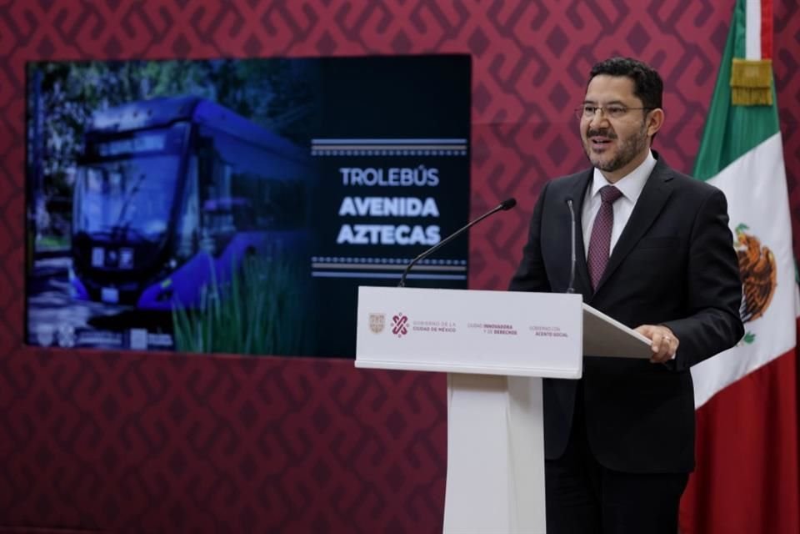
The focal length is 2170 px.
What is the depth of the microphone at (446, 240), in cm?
457.0
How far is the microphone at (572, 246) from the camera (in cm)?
445.3
